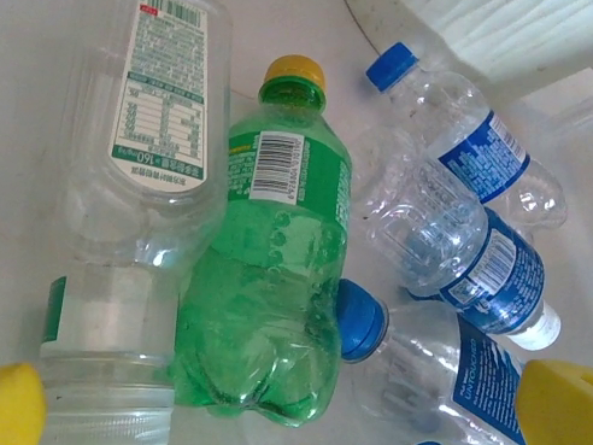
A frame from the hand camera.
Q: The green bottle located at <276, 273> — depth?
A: 16.1 cm
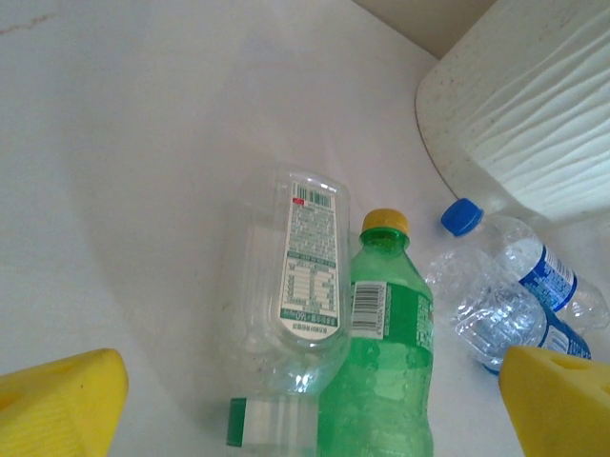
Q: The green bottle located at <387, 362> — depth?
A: 18.0 cm
